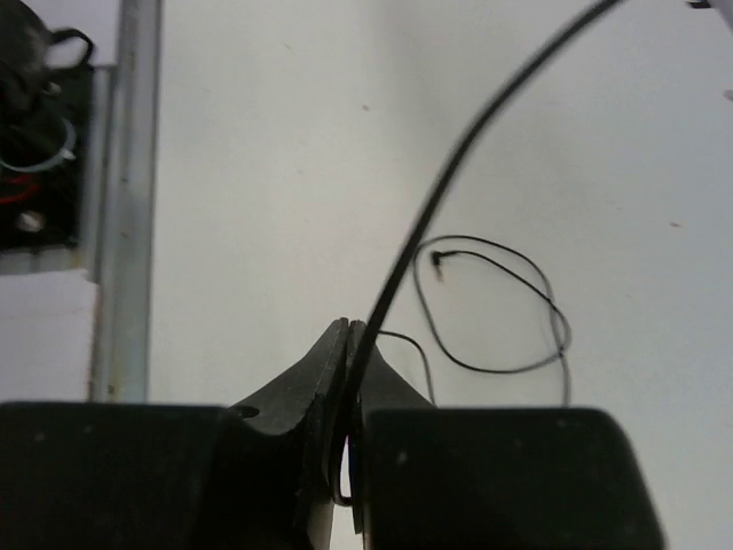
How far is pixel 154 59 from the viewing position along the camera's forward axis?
1.566 feet

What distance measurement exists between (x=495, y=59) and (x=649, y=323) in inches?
13.02

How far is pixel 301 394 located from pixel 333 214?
336 millimetres

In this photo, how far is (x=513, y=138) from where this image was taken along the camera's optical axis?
1.524ft

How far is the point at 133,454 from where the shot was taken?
1.26 inches

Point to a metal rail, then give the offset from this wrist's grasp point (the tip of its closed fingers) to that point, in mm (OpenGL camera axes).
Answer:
(125, 172), offset (-220, 119, -268)

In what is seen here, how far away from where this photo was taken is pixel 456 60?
503 mm

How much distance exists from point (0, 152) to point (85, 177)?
0.199ft

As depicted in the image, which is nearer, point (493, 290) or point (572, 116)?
point (493, 290)

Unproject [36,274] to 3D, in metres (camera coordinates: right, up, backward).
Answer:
(-0.272, 0.006, -0.364)

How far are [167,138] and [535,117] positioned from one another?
0.38m

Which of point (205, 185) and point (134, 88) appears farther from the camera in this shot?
point (134, 88)

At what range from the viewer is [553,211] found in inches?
17.02

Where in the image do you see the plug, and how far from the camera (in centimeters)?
[436,261], 39.8 centimeters

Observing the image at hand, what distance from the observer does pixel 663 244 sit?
428 millimetres

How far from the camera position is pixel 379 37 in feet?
1.66

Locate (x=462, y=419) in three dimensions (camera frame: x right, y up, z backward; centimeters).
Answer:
(0.7, -1.0, -3.4)

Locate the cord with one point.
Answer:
[439, 190]

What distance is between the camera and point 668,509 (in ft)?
1.09

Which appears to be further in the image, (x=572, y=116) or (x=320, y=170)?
(x=572, y=116)
